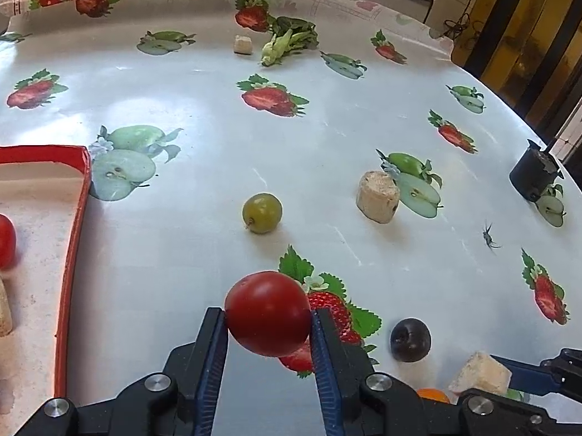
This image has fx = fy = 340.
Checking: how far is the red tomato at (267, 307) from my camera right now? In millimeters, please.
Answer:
113
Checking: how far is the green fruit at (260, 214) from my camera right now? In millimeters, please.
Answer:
221
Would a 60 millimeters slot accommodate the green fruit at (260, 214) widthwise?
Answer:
Yes
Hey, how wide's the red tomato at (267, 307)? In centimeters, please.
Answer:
3
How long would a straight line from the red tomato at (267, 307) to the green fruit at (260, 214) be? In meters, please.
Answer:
0.11
